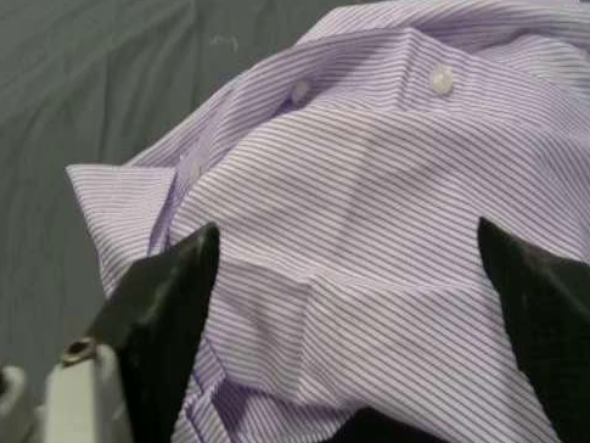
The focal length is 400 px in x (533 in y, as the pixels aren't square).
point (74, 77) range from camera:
373 millimetres
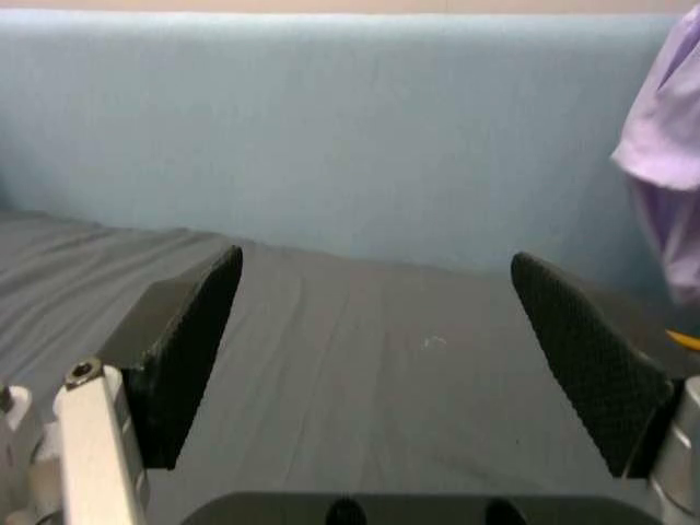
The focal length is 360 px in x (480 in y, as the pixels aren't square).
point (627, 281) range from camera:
636 millimetres
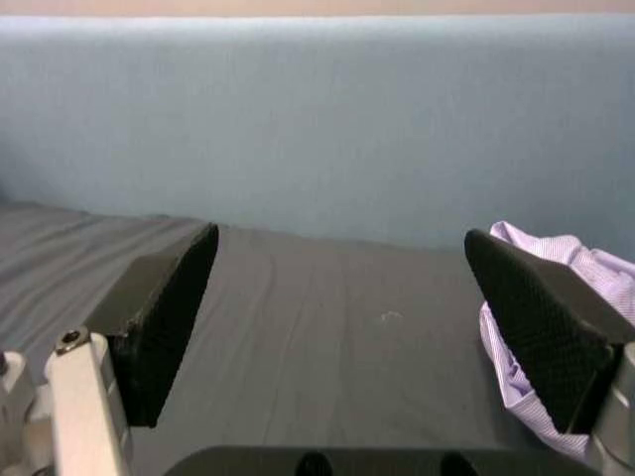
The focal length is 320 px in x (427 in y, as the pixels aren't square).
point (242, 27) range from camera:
624 millimetres
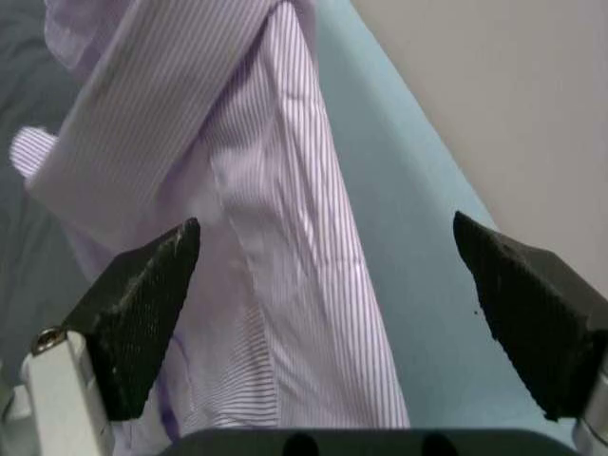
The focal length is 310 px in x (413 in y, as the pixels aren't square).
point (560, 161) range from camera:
483 millimetres
